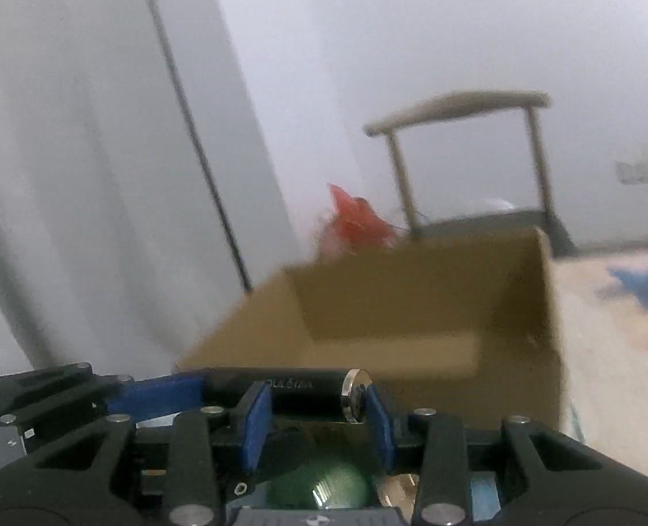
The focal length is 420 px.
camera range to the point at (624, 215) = 1.38 metres
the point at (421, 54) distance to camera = 1.51 metres
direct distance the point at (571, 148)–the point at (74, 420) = 1.70 metres
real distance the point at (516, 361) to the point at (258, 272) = 1.41 metres
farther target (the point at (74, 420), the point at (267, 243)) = the point at (267, 243)
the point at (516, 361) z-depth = 0.22 metres
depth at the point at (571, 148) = 1.40 metres
